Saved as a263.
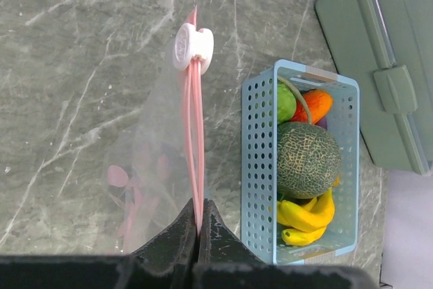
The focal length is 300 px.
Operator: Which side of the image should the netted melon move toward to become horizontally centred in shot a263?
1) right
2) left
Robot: 2
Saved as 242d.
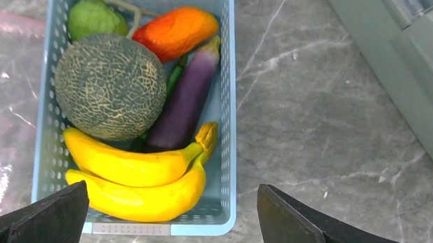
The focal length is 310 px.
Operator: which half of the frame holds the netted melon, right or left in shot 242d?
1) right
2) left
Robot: 2
